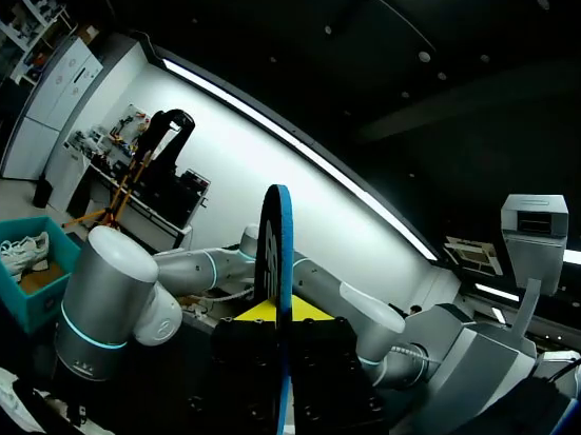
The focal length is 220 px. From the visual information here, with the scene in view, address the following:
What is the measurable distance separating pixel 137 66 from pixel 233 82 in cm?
175.9

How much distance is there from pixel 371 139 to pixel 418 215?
1784 millimetres

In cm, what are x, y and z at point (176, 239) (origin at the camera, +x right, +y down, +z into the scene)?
(-152.9, 30.6, 271.6)

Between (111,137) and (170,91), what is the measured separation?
1.163 metres

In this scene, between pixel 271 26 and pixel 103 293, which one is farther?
pixel 271 26

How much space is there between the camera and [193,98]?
278.0cm

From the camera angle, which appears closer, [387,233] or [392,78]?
[392,78]

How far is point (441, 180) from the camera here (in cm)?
284.7

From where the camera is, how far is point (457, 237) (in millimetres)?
2959

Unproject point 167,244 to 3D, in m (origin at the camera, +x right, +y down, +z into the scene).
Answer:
(-1.741, 0.398, 2.796)

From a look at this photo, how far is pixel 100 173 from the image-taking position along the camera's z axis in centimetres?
203.1

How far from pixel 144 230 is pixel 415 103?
362.6cm

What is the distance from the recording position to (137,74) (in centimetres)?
243.4

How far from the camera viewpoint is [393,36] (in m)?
1.332

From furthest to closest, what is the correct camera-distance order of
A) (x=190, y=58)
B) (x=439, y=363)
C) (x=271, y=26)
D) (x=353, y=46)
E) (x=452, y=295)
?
(x=452, y=295)
(x=190, y=58)
(x=271, y=26)
(x=353, y=46)
(x=439, y=363)

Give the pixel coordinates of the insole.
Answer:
(278, 269)

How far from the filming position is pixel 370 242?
373.6 cm

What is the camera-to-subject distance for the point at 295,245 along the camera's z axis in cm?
334.1
